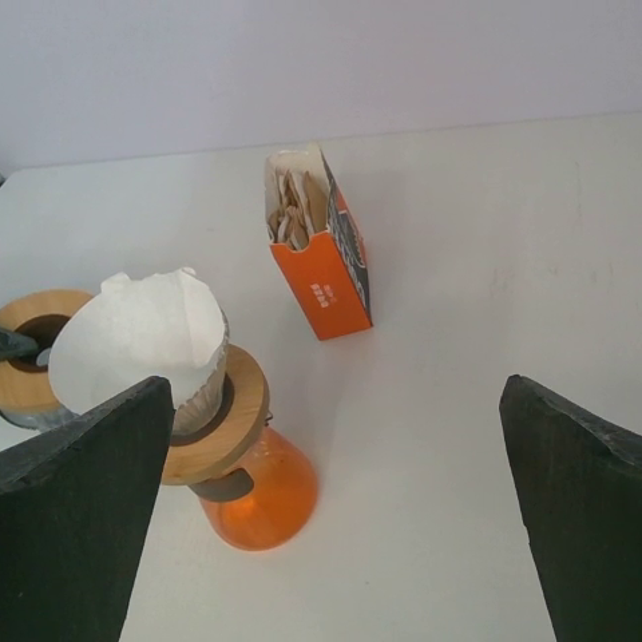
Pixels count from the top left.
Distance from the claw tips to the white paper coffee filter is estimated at 21 cm.
